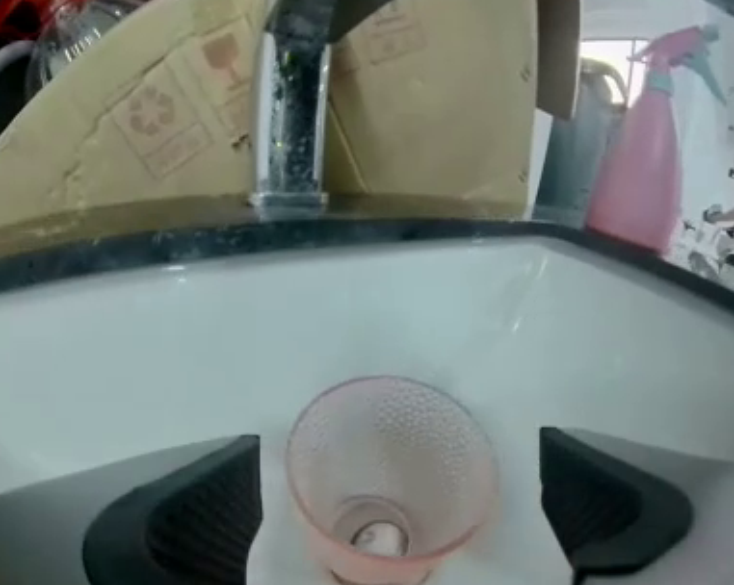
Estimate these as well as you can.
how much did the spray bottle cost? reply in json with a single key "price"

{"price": "can't tell from the photo"}

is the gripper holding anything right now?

no, nothing yet

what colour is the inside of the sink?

the inside of the sink is white.

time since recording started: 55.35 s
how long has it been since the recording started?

it's been 55.35 s since the recording started.

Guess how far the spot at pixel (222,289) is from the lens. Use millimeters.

133 mm

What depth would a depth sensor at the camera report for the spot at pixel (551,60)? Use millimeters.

265 mm

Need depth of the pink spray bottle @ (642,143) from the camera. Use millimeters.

157 mm

